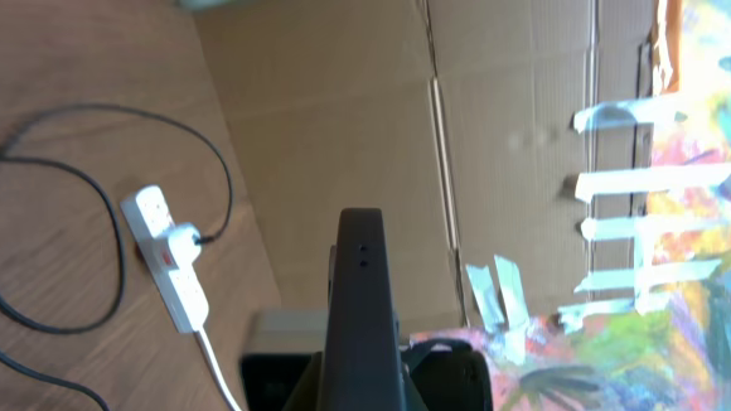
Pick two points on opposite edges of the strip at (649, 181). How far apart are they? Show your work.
Physical size ~ 32.2 cm
Endpoints: (577, 188), (730, 174)
Apparent size = sqrt((730 - 577)**2 + (188 - 174)**2) = 154 px
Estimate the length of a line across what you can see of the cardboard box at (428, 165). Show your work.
Physical size ~ 83.7 cm
Endpoints: (241, 165), (633, 165)
Apparent size = 633 - 241 = 392 px
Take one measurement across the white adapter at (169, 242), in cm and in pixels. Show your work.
Physical size ~ 20.5 cm
Endpoints: (144, 188), (205, 318)
Apparent size = sqrt((205 - 144)**2 + (318 - 188)**2) = 144 px
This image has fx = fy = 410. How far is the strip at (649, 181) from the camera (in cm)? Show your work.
Depth = focal length * physical size / apparent size = 410 * 32.2 / 154 = 85.7 cm
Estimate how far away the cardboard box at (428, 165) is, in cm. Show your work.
Depth = focal length * physical size / apparent size = 410 * 83.7 / 392 = 87.5 cm
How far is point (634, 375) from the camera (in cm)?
108.0
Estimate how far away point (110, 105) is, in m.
0.51
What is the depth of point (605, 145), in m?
0.84
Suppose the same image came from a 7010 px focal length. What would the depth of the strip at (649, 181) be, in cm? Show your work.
Depth = focal length * physical size / apparent size = 7010 * 32.2 / 154 = 1465.7 cm
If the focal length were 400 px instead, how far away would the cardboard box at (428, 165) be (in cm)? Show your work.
Depth = focal length * physical size / apparent size = 400 * 83.7 / 392 = 85.4 cm
